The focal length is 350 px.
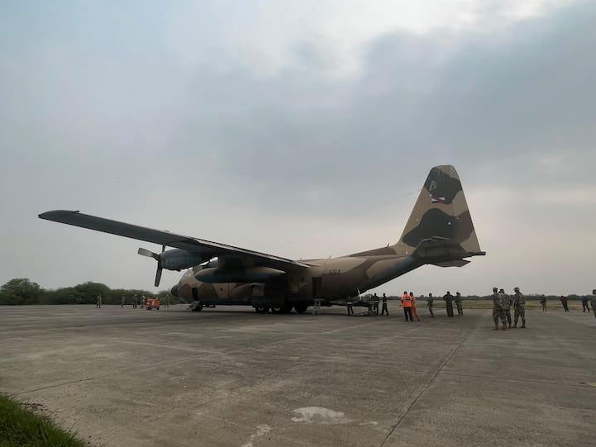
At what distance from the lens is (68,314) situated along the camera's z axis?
23946 millimetres

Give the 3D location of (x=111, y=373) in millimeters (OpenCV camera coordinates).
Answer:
(-3267, 2628, 6212)

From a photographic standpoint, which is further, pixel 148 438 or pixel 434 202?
pixel 434 202

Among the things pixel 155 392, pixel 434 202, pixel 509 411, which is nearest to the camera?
pixel 509 411

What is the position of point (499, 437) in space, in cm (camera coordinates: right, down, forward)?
(200, 213, 351)

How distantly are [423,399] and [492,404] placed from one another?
836mm

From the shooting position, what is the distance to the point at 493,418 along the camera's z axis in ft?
13.2

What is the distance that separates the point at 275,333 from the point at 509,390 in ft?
26.2

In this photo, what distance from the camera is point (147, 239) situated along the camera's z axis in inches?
725

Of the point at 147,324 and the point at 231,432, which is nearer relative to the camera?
the point at 231,432

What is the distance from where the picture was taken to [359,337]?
36.3 ft

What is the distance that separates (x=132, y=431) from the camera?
3.70 meters

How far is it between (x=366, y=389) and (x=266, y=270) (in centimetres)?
1818

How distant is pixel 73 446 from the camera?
3240mm

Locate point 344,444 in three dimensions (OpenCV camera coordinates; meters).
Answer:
(0.44, 2.11, 3.38)

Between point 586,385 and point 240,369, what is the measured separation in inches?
220

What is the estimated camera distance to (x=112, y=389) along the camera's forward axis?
521cm

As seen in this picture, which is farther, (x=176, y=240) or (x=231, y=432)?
(x=176, y=240)

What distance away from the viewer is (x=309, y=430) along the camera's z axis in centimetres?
370

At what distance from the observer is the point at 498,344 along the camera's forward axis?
380 inches

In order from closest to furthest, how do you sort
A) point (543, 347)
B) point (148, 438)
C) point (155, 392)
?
point (148, 438) < point (155, 392) < point (543, 347)

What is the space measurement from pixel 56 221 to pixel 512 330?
19.8 meters

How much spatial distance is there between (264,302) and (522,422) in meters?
21.0
